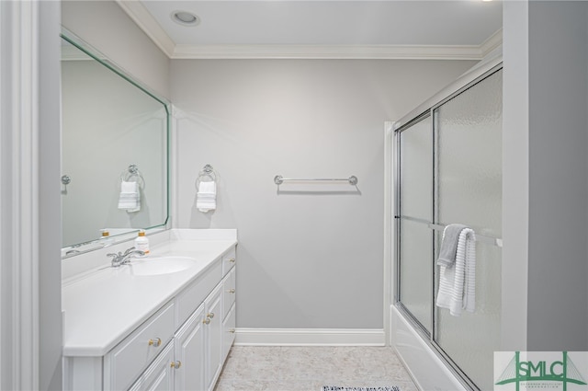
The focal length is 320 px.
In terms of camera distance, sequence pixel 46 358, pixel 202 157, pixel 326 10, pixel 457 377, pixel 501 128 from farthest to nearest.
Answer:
pixel 202 157
pixel 326 10
pixel 457 377
pixel 501 128
pixel 46 358

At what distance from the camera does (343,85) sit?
8.55 feet

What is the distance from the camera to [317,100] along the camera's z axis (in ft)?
8.55

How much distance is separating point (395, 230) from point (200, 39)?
2146 mm

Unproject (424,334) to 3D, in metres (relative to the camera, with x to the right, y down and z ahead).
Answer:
(0.82, 0.87, 2.00)

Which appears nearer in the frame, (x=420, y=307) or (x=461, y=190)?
(x=461, y=190)

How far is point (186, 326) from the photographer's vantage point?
1452 millimetres

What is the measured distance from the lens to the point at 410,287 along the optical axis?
2326 mm

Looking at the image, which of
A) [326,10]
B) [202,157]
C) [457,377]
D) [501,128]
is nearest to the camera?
[501,128]

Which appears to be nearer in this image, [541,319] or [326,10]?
[541,319]

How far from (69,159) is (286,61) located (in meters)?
1.76

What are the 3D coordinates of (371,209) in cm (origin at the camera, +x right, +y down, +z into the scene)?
(64, 11, 262)

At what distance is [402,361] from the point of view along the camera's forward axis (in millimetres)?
2299

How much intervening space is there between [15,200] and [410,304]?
2317 mm

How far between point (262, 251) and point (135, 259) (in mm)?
1005

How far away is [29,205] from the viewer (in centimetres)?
72

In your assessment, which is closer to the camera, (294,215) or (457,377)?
(457,377)

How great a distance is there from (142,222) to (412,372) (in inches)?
81.2

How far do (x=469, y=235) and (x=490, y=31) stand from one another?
175 centimetres

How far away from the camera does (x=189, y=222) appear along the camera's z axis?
2.63 meters

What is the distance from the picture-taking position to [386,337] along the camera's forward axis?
2598 millimetres

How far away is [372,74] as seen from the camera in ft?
8.57

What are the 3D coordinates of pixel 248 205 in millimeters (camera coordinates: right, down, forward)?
(-374, 83, 2617)
